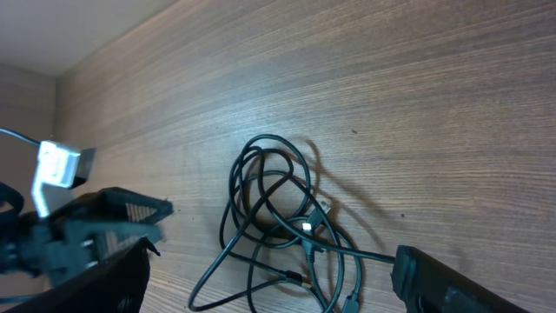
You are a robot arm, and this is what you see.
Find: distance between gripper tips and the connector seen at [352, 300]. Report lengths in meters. 0.251m.
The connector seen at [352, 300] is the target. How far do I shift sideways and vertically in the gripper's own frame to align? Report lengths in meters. Right: 0.082m / down: 0.194m.
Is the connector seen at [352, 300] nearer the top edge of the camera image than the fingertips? No.
